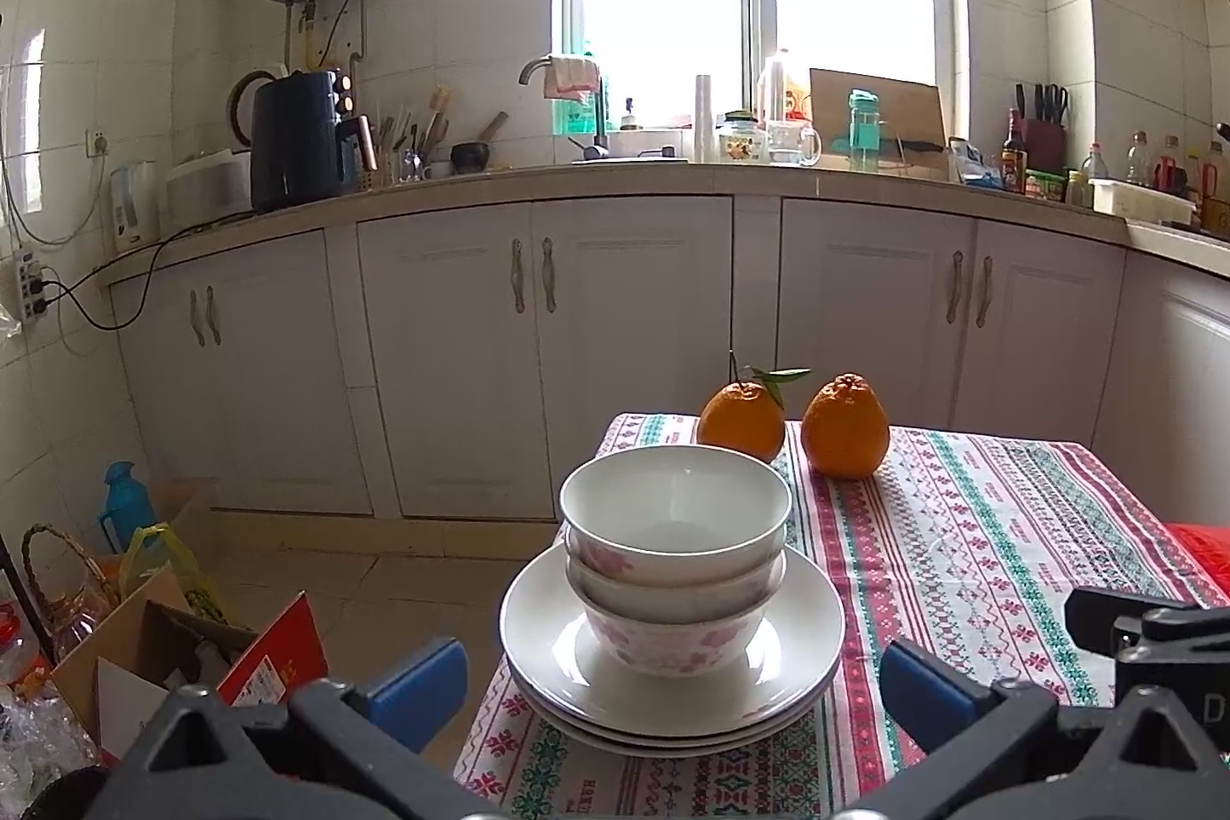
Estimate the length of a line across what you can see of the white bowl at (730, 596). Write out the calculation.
True span: about 9.6 cm
Edge pixels: (574, 591), (779, 585)
Span in pixels = sqrt((779 - 574)^2 + (591 - 585)^2) = 205 px
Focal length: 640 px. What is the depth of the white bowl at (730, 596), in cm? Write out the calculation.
Distance = focal length * true span / span in pixels = 640 * 9.6 / 205 = 30.0 cm
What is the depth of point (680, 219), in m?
1.073
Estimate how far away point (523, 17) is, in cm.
126.5
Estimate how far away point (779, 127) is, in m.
1.110
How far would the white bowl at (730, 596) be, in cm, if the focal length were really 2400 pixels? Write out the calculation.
Distance = focal length * true span / span in pixels = 2400 * 9.6 / 205 = 112.4 cm
